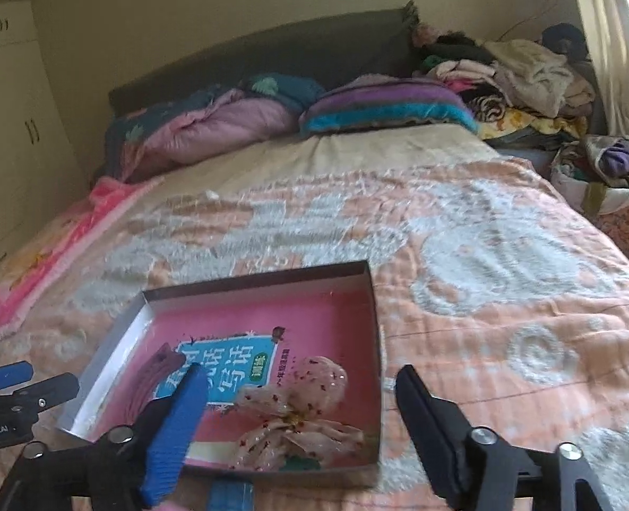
Of the two, the spot at pixel <231, 28> and the spot at pixel <119, 249>, which is closest to the camera?
Answer:
The spot at pixel <119, 249> sits closer.
Of the two, the spot at pixel <401, 47> and the spot at pixel <237, 156>, which is closest to the camera?
Answer:
The spot at pixel <237, 156> sits closer.
Of the two, the spot at pixel <491, 82> and the spot at pixel <70, 230>, which is closest to the camera?
Answer:
The spot at pixel <70, 230> sits closer.
Please tell me the depth of the spot at pixel <198, 148> as seen from the camera.
Answer:
1.24 m from the camera.
Using depth, how far is the spot at pixel <491, 82> from the spot at pixel <401, 47>?
Answer:
Estimated: 0.66 m.
How far are the spot at pixel <198, 148> and the spot at pixel <237, 156> from each other?
Answer:
Looks like 0.21 m.
